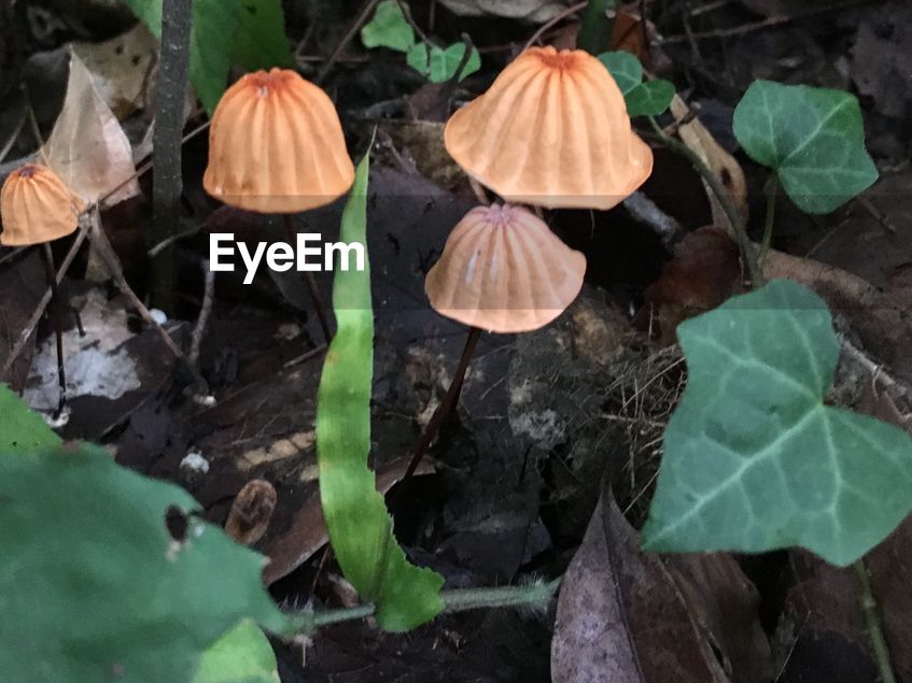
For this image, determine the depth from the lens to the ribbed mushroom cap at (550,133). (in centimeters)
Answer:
14.7
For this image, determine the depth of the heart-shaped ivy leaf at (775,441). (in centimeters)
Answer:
12.1
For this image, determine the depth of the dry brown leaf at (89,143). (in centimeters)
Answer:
18.0
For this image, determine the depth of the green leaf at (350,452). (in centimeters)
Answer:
12.9
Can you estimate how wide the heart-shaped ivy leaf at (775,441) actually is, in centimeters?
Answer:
2.6
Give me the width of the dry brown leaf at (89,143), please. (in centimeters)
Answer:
1.2
